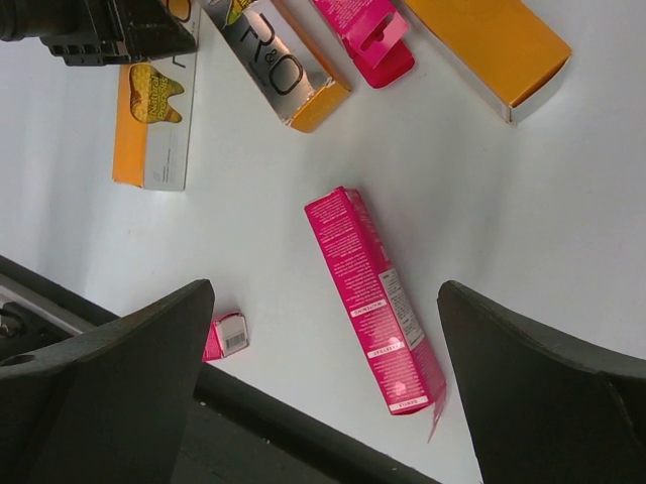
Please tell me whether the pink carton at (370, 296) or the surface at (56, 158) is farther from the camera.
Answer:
surface at (56, 158)
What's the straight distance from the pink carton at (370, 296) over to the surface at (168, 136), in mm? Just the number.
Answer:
224
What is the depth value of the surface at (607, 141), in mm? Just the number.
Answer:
235
